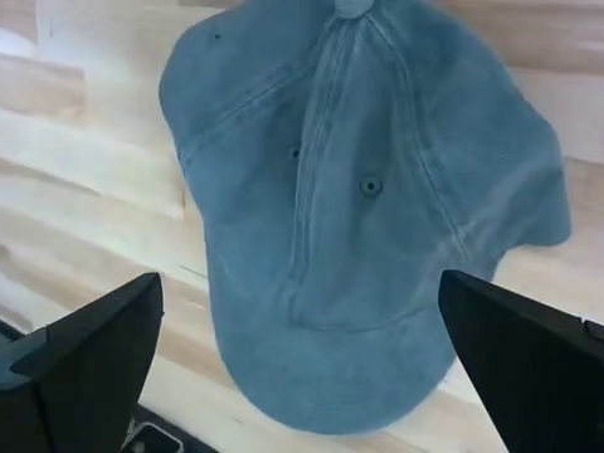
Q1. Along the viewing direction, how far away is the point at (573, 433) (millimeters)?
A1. 72

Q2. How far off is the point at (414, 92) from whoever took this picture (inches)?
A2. 5.9

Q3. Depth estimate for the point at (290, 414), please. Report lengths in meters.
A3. 0.236

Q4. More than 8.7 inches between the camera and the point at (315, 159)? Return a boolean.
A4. False

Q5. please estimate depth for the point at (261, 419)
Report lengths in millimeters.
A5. 298

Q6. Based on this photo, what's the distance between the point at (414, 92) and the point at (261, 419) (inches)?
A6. 9.9

